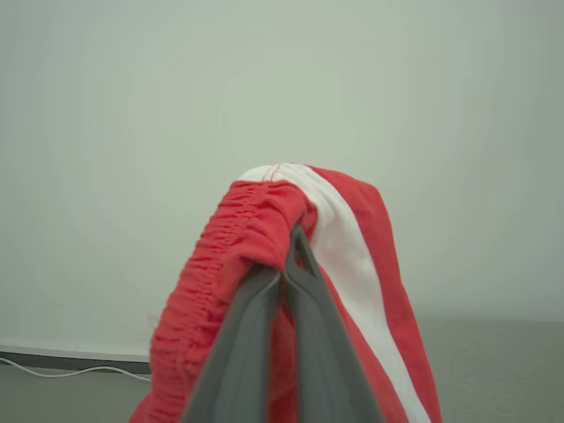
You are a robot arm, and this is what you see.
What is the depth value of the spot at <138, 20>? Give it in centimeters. 48.0 cm
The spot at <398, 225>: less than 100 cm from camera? yes
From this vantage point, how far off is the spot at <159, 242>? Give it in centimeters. 61.4 cm
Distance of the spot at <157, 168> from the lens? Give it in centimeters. 56.6 cm
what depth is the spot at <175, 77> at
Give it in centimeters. 51.5 cm
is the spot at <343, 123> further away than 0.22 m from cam yes
